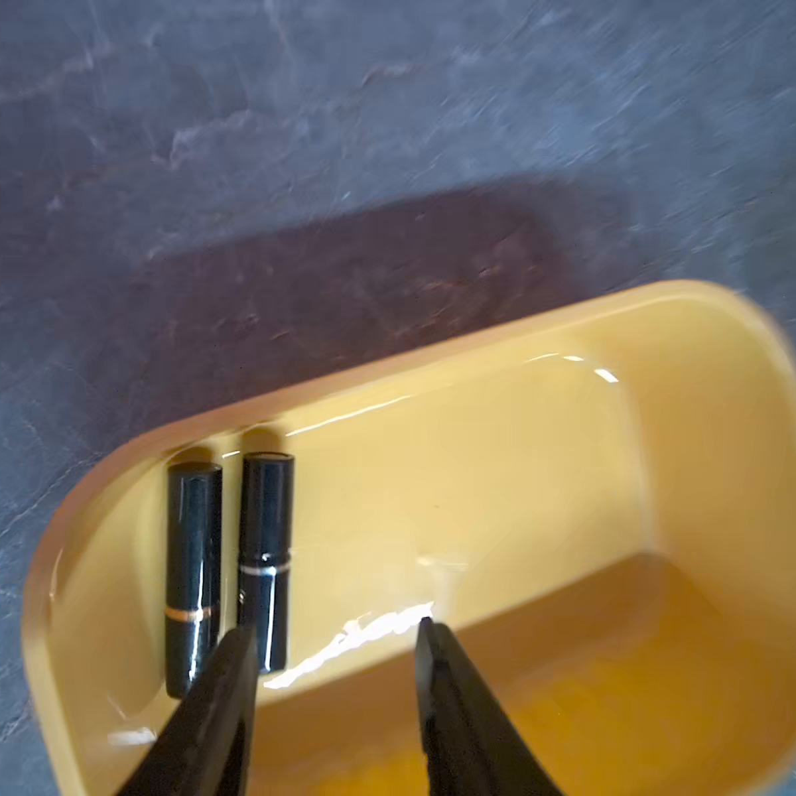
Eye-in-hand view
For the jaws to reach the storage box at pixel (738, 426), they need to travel 14.8 cm to the right, 0.4 cm up and 7.9 cm forward.
